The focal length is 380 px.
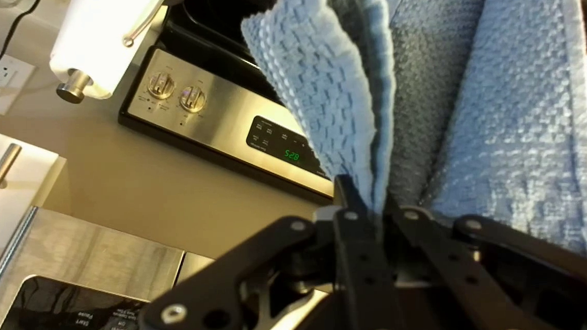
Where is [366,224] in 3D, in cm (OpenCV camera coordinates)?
(2.4, 2.0, 12.4)

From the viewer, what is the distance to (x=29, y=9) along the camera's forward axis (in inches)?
28.36

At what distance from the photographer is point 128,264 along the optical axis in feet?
1.248

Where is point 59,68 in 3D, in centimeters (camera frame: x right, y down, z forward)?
(-37.4, -15.3, 60.5)

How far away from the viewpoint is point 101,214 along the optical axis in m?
0.717

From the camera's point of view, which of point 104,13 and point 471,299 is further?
point 104,13

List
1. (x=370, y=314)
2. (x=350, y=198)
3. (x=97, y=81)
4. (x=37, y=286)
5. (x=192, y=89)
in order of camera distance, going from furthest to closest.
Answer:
(x=192, y=89) > (x=97, y=81) > (x=37, y=286) > (x=350, y=198) > (x=370, y=314)

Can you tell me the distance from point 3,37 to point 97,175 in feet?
1.094

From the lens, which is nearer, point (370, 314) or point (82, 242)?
point (370, 314)

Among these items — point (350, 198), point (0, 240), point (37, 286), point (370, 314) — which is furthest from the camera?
point (0, 240)

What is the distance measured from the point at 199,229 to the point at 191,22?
0.455 meters

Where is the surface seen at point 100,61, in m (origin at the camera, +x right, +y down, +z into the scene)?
(-0.310, -0.167, 0.610)

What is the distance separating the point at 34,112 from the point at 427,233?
2.707 feet

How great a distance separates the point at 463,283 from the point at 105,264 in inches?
14.51

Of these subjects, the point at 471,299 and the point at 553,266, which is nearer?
the point at 471,299

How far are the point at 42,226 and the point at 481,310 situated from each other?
0.400 meters

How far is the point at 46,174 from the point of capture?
1.447 feet

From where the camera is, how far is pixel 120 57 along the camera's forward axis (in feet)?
2.079

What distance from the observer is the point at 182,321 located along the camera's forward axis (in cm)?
8.2

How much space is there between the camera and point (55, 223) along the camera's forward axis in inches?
14.43

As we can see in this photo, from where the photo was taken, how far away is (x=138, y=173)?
76.5 centimetres

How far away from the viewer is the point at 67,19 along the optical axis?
62.3 centimetres
